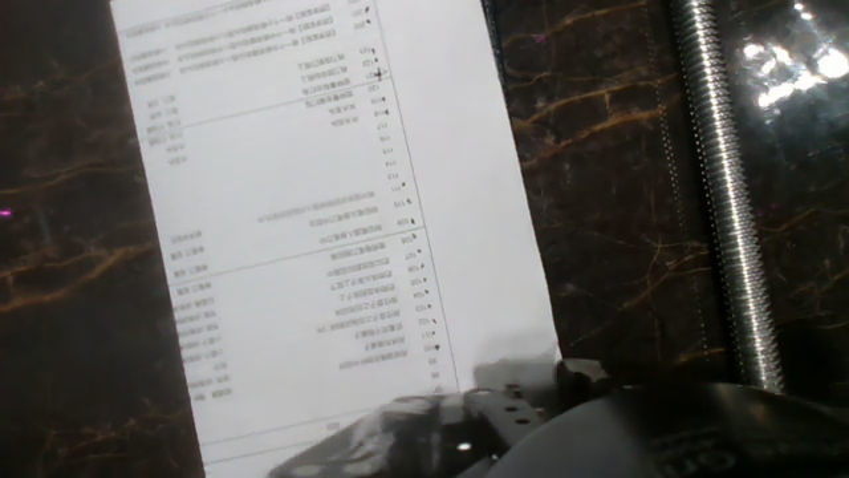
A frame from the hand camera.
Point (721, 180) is 16 millimetres above the work surface.
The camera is 248 millimetres above the work surface.
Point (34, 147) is 0 millimetres above the work surface.
